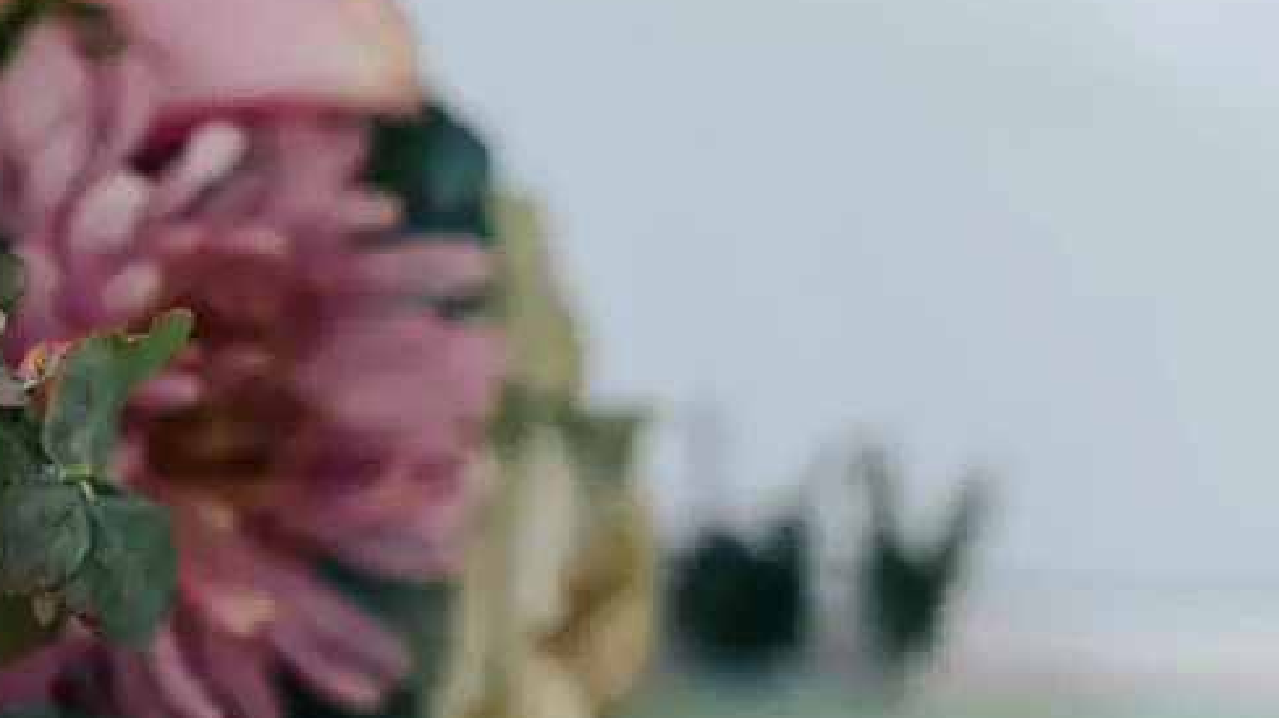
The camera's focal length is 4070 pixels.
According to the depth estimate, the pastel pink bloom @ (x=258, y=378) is 61.4 centimeters from the camera.
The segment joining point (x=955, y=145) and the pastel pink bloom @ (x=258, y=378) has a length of 29.6 centimeters.
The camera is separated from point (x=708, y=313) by 87.1 centimeters.
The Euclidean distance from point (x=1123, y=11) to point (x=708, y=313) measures 10.6 centimeters.
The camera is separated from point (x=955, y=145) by 85.9 centimeters.
